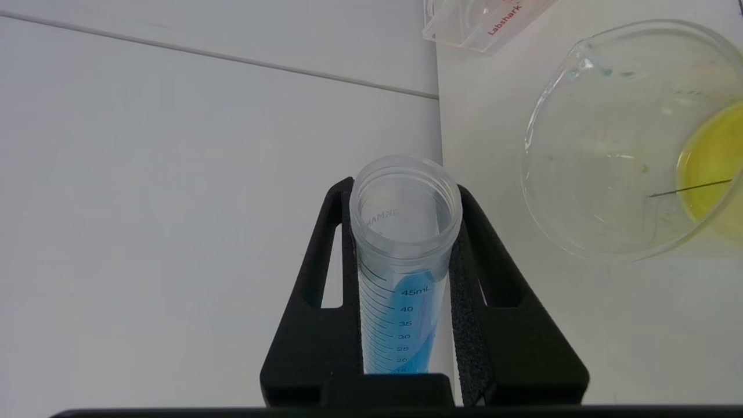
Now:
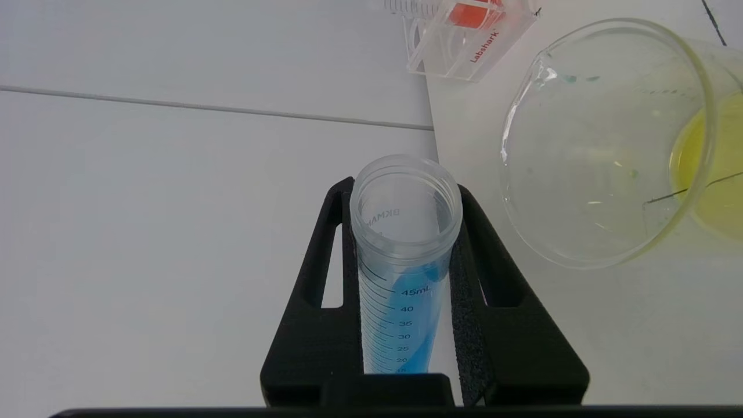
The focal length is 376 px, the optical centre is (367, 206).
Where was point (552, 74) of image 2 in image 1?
[588, 65]
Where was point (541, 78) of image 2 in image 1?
[577, 68]
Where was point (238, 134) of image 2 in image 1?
[240, 86]
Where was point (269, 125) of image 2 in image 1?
[271, 78]
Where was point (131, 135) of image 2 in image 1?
[126, 76]
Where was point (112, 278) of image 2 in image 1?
[106, 225]
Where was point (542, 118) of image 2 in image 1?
[570, 108]
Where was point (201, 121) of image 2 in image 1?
[201, 68]
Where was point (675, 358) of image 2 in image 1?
[650, 341]
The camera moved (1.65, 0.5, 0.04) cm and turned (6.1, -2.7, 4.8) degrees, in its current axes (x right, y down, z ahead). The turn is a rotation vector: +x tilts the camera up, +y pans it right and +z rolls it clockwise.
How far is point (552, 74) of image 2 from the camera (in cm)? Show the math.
In image 1: (588, 65)
Lens distortion: small
Corrected for the turn = (588, 65) rotated by (-6.1, 2.7, -4.8) degrees = (593, 87)
Parallax in x = 593 - 552 = 41 px
Pixels from centre = 593 - 367 = 226 px
Depth = (focal length * move right - pixels from centre * move ahead) / parallax = (376 * 1.65 - 226 * 0.04) / 41 = (620.4 - 9.04) / 41 = 611.36 / 41 = 14.9 cm
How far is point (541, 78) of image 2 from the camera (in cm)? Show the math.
In image 1: (577, 68)
Lens distortion: small
Corrected for the turn = (577, 68) rotated by (-6.1, 2.7, -4.8) degrees = (582, 91)
Parallax in x = 582 - 541 = 41 px
Pixels from centre = 582 - 367 = 215 px
Depth = (focal length * move right - pixels from centre * move ahead) / parallax = (376 * 1.65 - 215 * 0.04) / 41 = (620.4 - 8.6) / 41 = 611.8 / 41 = 14.9 cm
